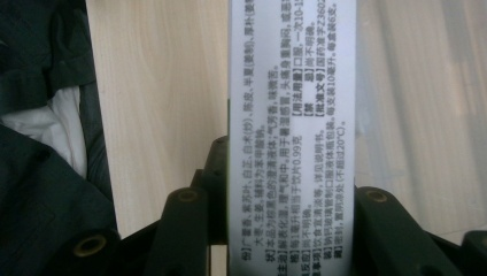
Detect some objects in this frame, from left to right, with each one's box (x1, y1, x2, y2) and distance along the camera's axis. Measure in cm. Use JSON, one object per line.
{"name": "dark clothing", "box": [0, 0, 116, 276], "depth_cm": 31.4}
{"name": "white cloth", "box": [1, 86, 87, 178], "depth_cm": 30.8}
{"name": "clear plastic container", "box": [356, 0, 487, 244], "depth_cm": 26.2}

